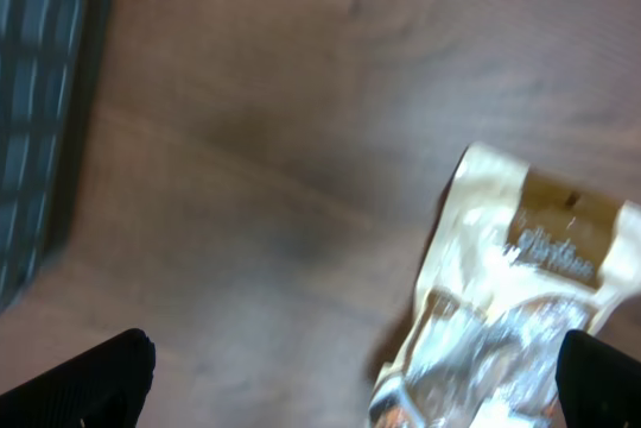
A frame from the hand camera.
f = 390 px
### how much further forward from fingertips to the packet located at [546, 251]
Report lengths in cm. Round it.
14 centimetres

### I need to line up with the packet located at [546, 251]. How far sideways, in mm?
130 millimetres right

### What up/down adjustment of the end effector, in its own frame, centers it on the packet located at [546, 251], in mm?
60 millimetres down

